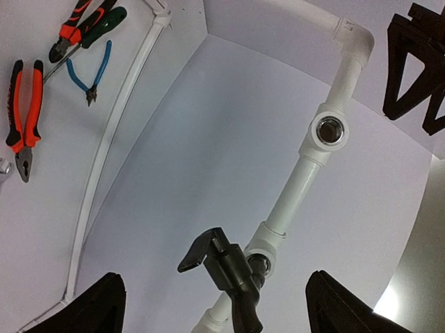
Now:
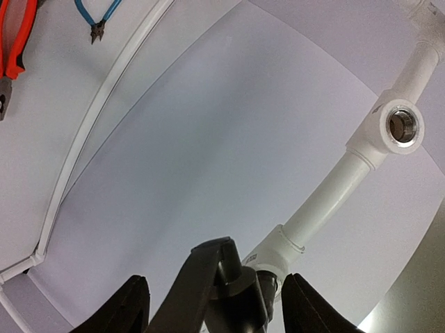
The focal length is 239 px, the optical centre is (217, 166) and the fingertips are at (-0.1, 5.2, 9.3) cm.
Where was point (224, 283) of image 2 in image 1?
[219, 250]
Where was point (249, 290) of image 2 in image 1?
[234, 253]
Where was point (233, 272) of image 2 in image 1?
[224, 244]
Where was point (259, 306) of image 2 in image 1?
[244, 263]
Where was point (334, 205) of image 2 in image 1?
[298, 197]
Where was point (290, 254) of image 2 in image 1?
[274, 240]
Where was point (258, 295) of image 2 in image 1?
[242, 257]
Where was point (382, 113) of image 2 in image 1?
[312, 126]
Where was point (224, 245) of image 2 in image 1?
[215, 230]
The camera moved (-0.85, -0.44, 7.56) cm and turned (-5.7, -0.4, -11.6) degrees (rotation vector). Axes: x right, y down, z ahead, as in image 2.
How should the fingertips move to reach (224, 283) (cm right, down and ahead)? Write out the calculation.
In image 1: (219, 250)
Lens distortion: too large to triangulate
Depth by eye ≈ 8.8 cm
Right of the camera ≈ 0.3 cm
Down from the camera ≈ 4.7 cm
From the fingertips = (right, down, depth) − fingertips = (0.3, 4.7, 8.8) − (-0.1, 5.2, 9.3) = (0.4, -0.5, -0.5) cm
Between the fingers? yes
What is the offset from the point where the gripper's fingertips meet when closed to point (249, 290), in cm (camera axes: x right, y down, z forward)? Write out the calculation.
In image 1: (234, 253)
Lens distortion: too large to triangulate
Depth by eye ≈ 8.7 cm
Right of the camera ≈ 1.3 cm
Down from the camera ≈ 5.0 cm
From the fingertips = (right, down, depth) − fingertips = (1.3, 5.0, 8.7) − (-0.1, 5.2, 9.3) = (1.4, -0.2, -0.6) cm
Between the fingers? yes
